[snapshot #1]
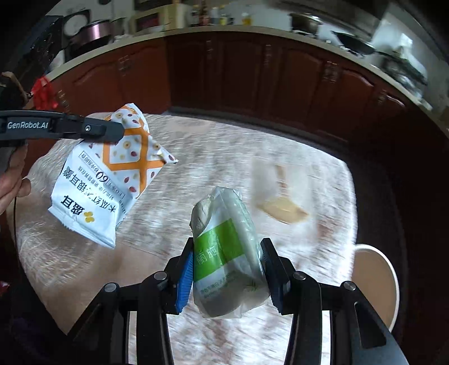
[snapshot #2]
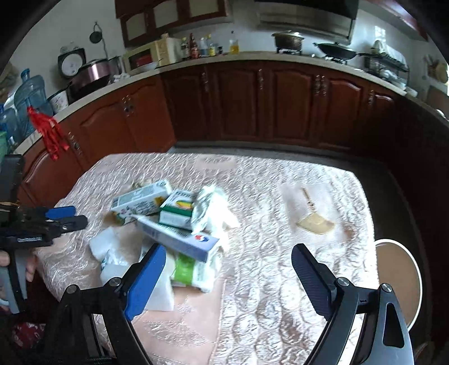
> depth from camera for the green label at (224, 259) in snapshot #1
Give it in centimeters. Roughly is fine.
Around 9 cm.
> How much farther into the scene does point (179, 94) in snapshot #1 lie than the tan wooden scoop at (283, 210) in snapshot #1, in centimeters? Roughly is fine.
My estimate is 100 cm.
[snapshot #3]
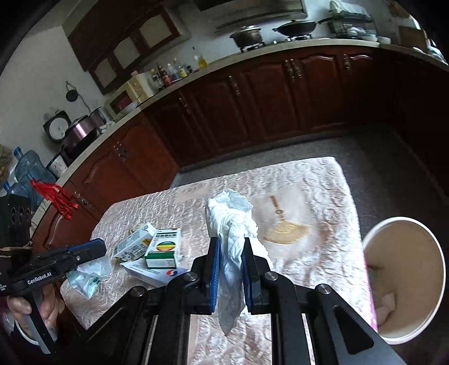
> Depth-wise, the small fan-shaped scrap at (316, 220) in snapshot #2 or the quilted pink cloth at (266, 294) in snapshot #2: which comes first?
The quilted pink cloth, I think.
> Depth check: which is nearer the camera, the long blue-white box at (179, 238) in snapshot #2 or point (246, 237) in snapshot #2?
The long blue-white box at (179, 238) in snapshot #2 is in front.
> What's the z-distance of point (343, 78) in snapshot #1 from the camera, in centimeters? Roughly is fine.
73 cm or so.
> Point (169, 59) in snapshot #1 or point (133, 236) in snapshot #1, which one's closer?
Going with point (133, 236) in snapshot #1.
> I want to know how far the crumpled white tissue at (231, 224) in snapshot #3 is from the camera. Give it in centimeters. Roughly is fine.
It's roughly 13 cm from the lens.
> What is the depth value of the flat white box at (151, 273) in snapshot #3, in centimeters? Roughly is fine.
Its depth is about 23 cm.
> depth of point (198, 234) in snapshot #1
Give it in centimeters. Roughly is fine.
I'd say 10 cm.
